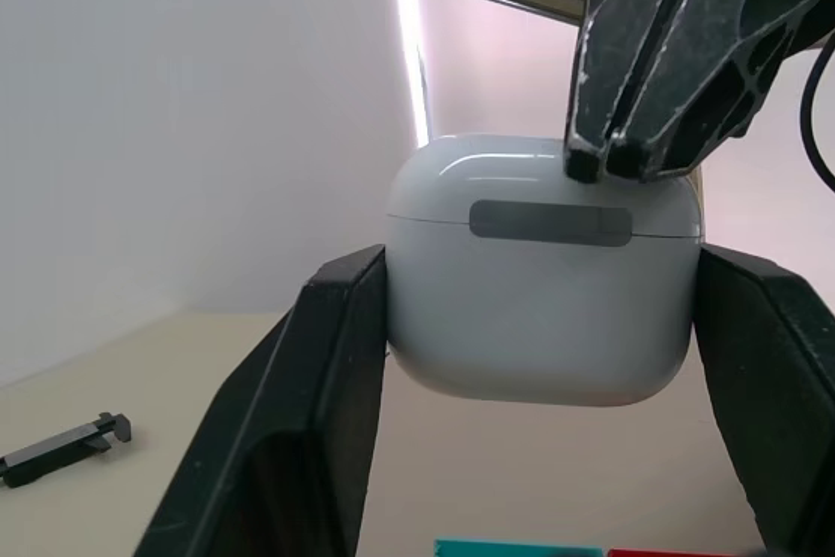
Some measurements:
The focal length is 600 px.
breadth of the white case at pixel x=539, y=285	5 centimeters.
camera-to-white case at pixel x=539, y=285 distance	9 centimeters.
